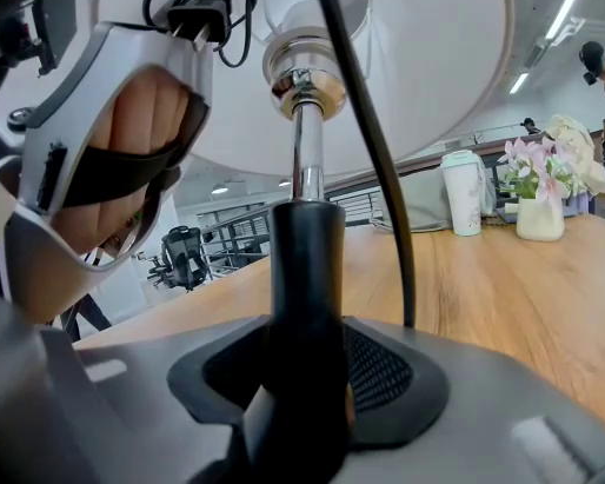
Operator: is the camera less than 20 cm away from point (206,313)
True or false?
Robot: false
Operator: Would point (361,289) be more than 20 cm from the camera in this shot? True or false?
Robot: true
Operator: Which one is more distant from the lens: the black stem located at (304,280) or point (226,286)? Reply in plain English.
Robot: Point (226,286), by depth.
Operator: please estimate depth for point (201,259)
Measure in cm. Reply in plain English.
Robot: 211 cm.
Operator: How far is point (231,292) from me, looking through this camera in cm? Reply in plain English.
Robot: 39 cm from the camera.
